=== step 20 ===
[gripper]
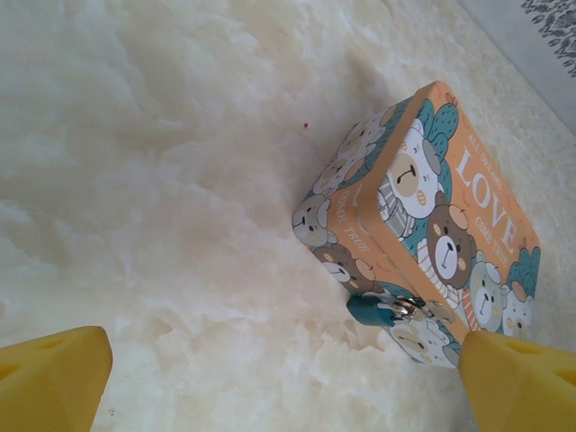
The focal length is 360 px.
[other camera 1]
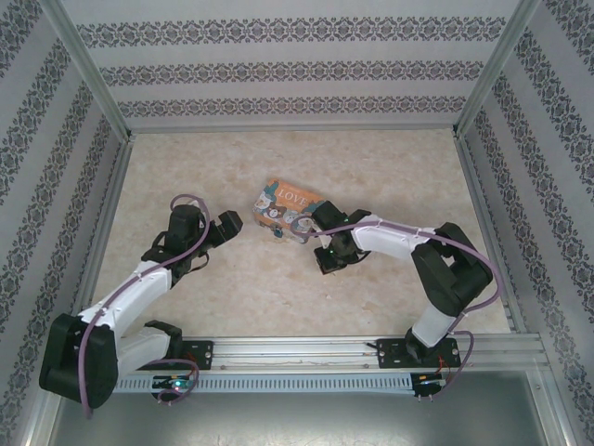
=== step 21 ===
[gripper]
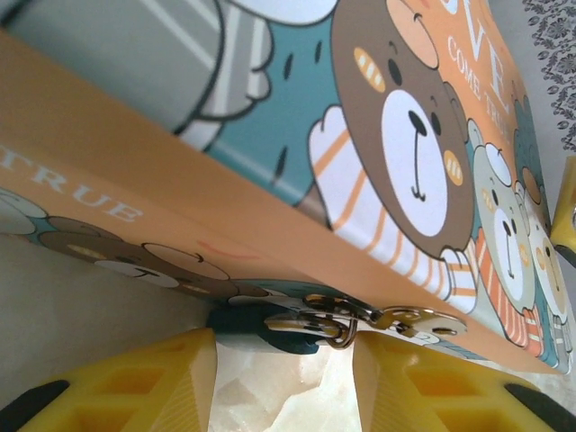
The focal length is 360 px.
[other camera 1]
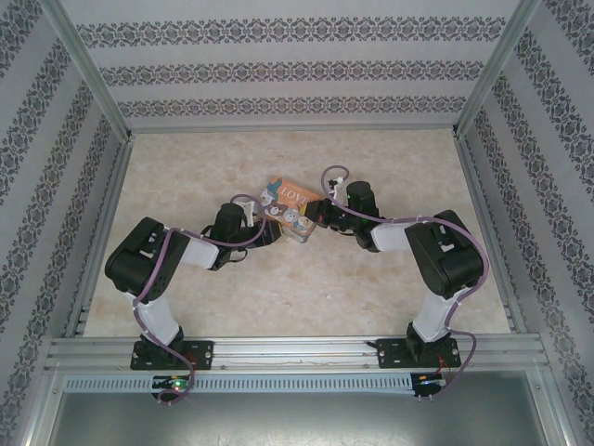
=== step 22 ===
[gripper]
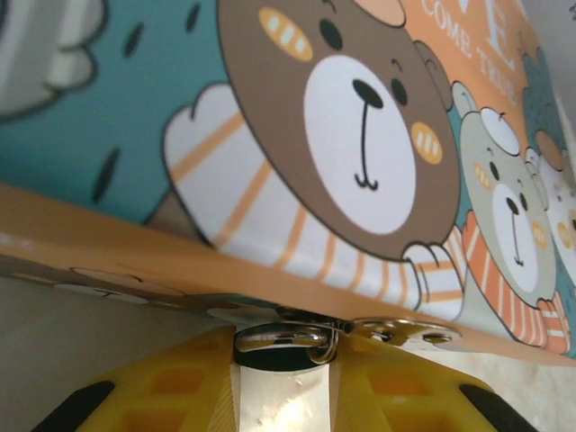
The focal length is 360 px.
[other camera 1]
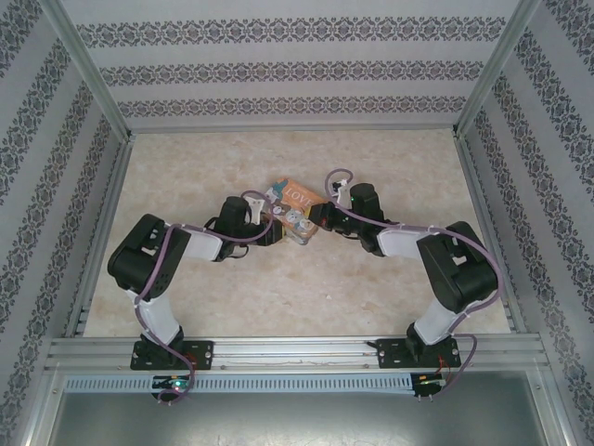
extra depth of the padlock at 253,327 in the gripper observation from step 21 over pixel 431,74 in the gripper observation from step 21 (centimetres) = 2.1
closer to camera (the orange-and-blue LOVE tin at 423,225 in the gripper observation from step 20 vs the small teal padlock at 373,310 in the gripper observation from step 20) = orange-and-blue LOVE tin
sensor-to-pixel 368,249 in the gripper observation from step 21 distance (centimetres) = 4.7
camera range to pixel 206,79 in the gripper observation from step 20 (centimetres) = 21.3
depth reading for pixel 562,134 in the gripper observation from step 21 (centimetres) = 56.6
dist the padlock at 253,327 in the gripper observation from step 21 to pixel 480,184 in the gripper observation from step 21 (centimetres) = 6.7
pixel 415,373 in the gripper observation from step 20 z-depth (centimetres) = 28.1
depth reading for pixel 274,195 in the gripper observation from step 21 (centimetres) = 3.8
